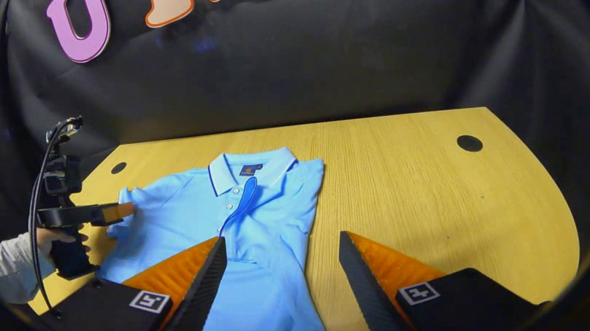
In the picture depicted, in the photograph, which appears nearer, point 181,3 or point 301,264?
point 301,264

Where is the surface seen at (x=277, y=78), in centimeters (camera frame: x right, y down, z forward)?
(-3.5, -19.8, 43.8)

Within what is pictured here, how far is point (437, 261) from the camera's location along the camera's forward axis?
223mm

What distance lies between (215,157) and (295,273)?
32.9 centimetres

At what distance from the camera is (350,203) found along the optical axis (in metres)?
0.33

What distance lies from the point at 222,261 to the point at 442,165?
1.193 feet

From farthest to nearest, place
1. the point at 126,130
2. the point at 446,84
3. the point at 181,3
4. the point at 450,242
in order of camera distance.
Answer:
the point at 126,130, the point at 446,84, the point at 181,3, the point at 450,242

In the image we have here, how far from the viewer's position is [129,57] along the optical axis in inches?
14.36

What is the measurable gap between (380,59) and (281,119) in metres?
0.27

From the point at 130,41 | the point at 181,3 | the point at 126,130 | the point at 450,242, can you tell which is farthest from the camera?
the point at 126,130

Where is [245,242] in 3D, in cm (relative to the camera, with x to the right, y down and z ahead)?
(-6.2, 11.6, 28.8)

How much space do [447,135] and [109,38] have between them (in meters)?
0.76

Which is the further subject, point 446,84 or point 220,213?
point 446,84

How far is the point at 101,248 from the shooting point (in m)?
0.29

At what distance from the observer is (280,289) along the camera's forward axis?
0.775 ft

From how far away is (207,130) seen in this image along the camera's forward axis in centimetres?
53.8

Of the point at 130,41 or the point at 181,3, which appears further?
the point at 130,41

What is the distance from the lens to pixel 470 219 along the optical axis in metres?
0.25

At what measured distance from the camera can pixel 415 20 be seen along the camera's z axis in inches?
13.04

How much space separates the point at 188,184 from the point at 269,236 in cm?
21.5

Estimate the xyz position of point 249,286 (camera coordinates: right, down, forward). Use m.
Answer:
(-0.051, 0.169, 0.244)

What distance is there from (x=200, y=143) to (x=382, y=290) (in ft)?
1.74

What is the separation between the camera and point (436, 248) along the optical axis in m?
0.24
